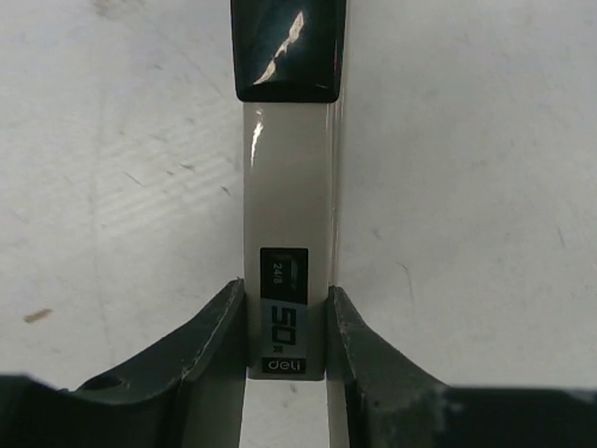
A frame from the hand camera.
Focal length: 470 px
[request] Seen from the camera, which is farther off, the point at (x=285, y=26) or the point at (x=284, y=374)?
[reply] The point at (x=284, y=374).
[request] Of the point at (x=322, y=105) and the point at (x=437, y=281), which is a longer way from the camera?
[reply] The point at (x=437, y=281).
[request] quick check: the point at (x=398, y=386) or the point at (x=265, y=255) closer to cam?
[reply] The point at (x=398, y=386).
